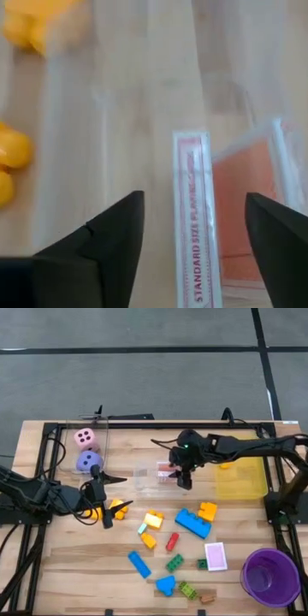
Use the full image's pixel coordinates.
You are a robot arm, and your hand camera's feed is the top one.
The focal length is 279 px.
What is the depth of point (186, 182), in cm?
13.7
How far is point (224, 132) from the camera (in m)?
0.220
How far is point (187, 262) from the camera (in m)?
0.125
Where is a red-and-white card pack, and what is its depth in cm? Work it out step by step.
Position in the image: (193, 224)
Opposite edges: (175, 221), (215, 218)
Apparent size = sqrt((215 - 175)^2 + (221 - 218)^2) = 40 px
Physical size ≈ 1.9 cm
Depth = focal length * physical size / apparent size = 279 * 1.9 / 40 = 13.3 cm
